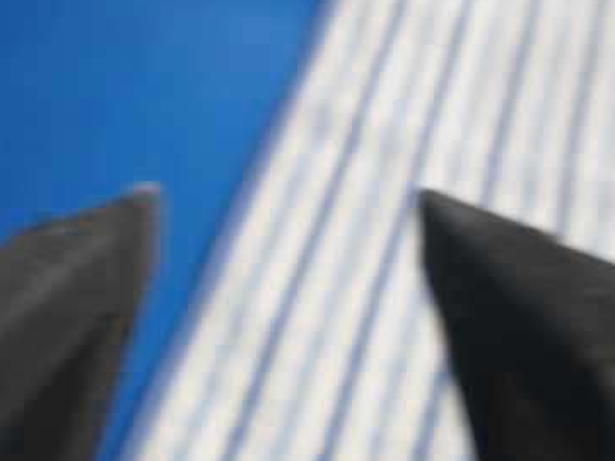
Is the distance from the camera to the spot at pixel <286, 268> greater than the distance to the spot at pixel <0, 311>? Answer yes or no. yes
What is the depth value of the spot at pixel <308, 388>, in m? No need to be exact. Relative to the camera, the spot at pixel <308, 388> sits at a depth of 0.35 metres.
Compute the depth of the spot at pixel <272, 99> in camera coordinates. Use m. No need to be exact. The spot at pixel <272, 99> has a depth from the camera of 0.43 metres.
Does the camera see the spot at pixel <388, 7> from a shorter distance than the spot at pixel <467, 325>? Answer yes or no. no
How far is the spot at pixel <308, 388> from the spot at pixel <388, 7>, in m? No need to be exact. The straight-line distance between the spot at pixel <308, 388> and the spot at pixel <388, 7> is 0.19 metres.
